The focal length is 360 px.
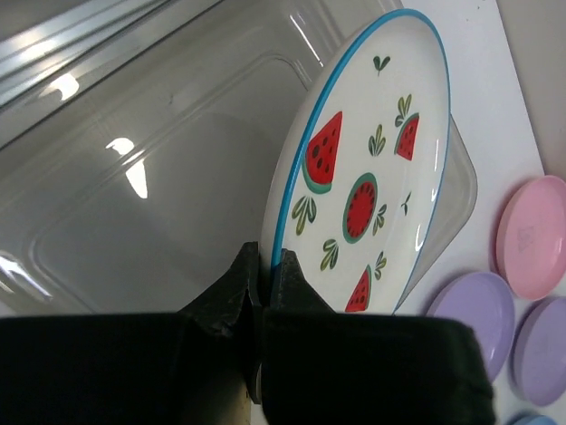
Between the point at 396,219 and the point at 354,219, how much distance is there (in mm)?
62

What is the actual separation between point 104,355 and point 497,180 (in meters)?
0.598

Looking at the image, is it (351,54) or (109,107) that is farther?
(109,107)

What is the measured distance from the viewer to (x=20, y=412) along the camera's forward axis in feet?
0.095

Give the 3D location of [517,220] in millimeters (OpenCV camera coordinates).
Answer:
(366, 13, 547)

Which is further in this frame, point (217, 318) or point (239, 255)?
point (239, 255)

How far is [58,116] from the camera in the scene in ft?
0.888

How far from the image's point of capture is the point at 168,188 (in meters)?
0.313

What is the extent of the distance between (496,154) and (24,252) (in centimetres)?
58.0

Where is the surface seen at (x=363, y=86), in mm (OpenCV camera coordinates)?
(38, -59, 166)

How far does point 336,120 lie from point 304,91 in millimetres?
222

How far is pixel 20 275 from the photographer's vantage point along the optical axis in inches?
10.66

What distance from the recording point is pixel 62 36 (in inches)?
10.53

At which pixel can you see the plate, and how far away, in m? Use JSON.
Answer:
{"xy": [367, 176], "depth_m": 0.196}

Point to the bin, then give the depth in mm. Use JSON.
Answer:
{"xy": [132, 203], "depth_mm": 301}

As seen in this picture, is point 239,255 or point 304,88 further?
point 304,88

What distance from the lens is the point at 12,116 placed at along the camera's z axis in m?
0.258

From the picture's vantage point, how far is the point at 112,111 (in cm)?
28.7

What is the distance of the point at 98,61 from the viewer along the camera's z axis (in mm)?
279
